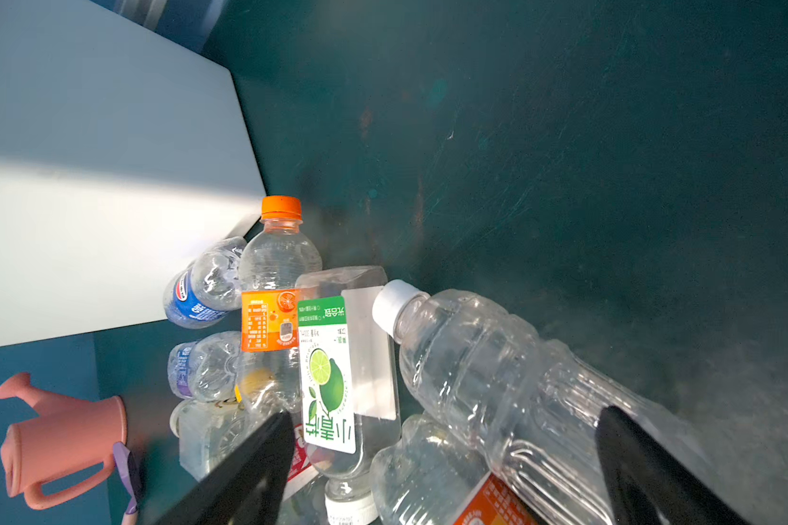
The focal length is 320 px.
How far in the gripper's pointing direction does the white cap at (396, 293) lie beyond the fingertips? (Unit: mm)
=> Around 95 mm forward.
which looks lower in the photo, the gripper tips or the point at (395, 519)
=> In the photo, the point at (395, 519) appears lower than the gripper tips.
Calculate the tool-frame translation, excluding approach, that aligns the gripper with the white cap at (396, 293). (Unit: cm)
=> You'd move 2 cm to the left and 2 cm down.
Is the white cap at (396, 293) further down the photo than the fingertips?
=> No.
